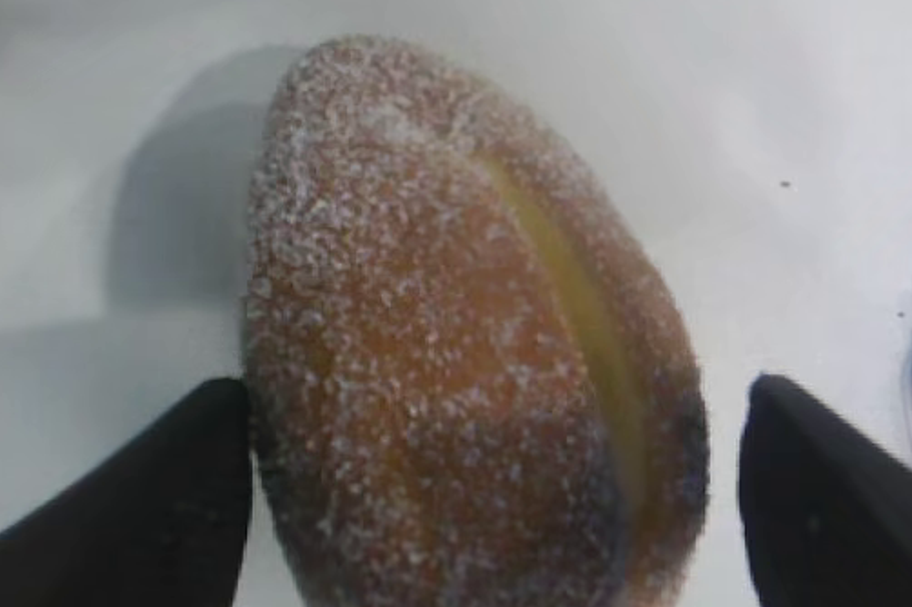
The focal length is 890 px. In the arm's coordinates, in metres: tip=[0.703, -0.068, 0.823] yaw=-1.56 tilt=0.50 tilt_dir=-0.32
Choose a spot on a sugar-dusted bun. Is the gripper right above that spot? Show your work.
Sugar-dusted bun: pixel (464, 380)
Spot straight below the gripper: (498, 440)
Error right in the picture ≈ -0.008 m
Error up in the picture ≈ 0.010 m
Picture right, in the arm's axes = (cos(yaw), sin(yaw)) = (cos(-1.56), sin(-1.56)) = (0.011, -1.000)
Picture up, in the arm's axes = (-sin(yaw), cos(yaw)) = (1.000, 0.011)
Move = error right × picture right + error up × picture up = -0.008 × (0.011, -1.000) + 0.010 × (1.000, 0.011) = (0.010, 0.008) m
Goal = tip + move = (0.703, -0.068) + (0.010, 0.008) = (0.713, -0.060) m
Distance to move = √(0.010² + 0.008²) = 0.013 m
Lined up (within 0.02 m)? 0.013 < 0.02, so yes
